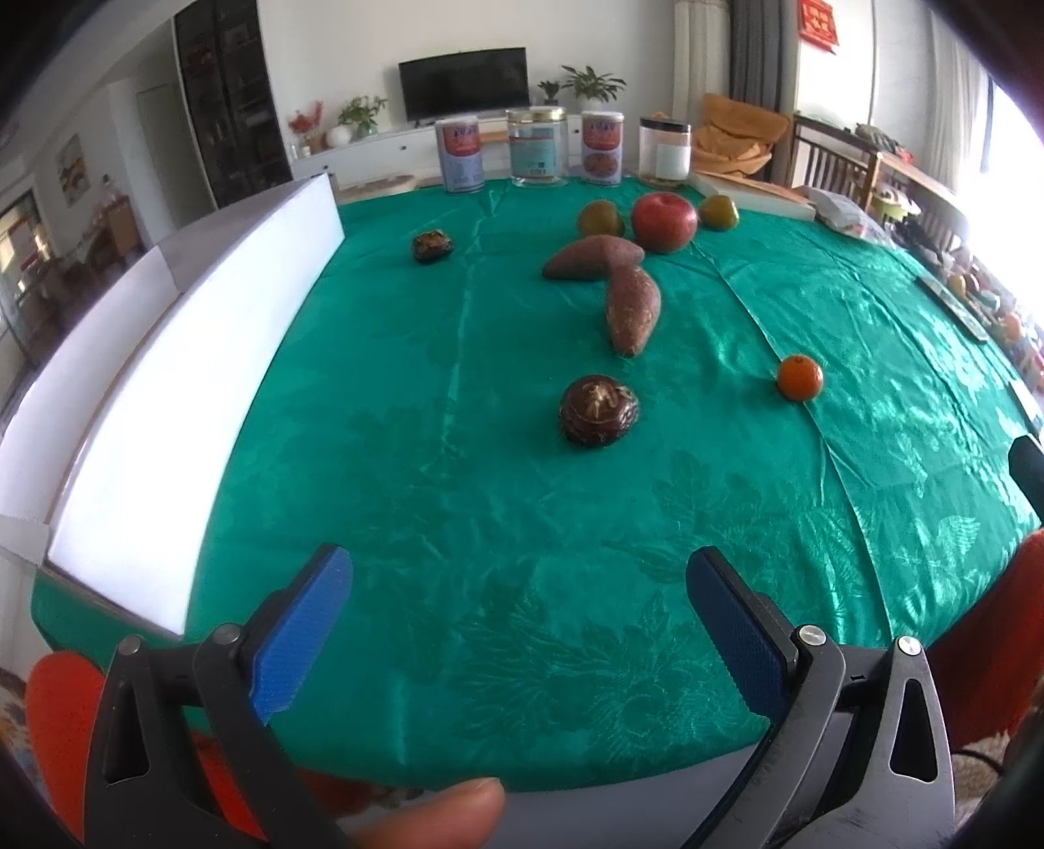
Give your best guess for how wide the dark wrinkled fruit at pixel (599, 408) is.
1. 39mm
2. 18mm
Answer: 1
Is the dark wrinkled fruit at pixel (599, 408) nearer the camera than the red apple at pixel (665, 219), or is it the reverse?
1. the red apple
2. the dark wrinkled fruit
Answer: 2
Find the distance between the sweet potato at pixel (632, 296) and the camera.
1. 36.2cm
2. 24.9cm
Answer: 2
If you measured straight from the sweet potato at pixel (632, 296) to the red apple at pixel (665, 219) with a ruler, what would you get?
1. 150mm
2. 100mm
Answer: 1
